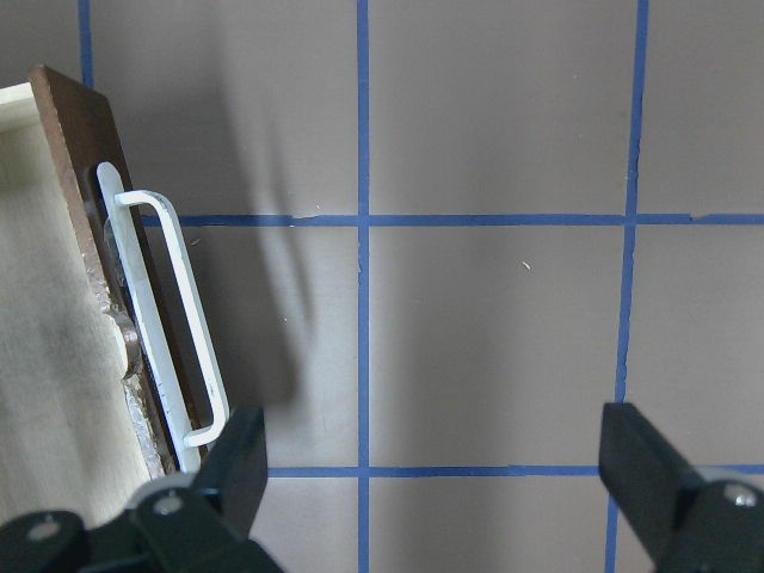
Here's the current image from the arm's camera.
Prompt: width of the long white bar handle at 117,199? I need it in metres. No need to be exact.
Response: ~0.04 m

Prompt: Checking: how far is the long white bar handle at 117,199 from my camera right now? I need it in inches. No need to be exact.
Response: ~14 in

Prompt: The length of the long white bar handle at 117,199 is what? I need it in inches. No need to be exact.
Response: ~7 in

